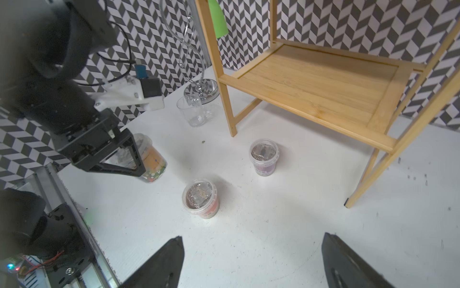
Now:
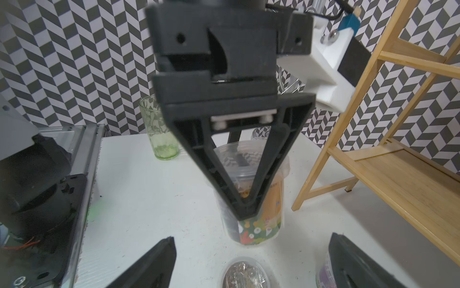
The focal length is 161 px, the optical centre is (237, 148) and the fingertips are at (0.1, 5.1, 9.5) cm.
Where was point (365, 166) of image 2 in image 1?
[245, 77]
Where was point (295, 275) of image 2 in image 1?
[240, 173]
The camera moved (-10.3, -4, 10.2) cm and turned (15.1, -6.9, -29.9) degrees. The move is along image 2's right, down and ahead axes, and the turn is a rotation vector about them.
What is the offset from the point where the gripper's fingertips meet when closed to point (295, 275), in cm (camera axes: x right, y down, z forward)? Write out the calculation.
In image 1: (240, 173)
Lens distortion: small
Corrected for the turn = (240, 173) rotated by (-15.1, 6.9, 29.9) degrees = (234, 221)
Disparity in x = 234 - 295 = -61 px
Pixels from centre = 234 - 237 = -3 px
Depth = (focal length * move right - pixels from centre * move ahead) / disparity = (161 * (-10.3) - (-3) * 10.2) / (-61) = (-1658.3 - (-30.6)) / (-61) = -1627.7 / (-61) = 26.7 cm
Right of the camera: about 9.5 cm
Down from the camera: about 19.6 cm
Offset = (right, down, depth) - fingertips = (9.5, 19.6, 26.7) - (0.1, 5.1, 9.5) = (9.4, 14.5, 17.2) cm
Between the fingers? no
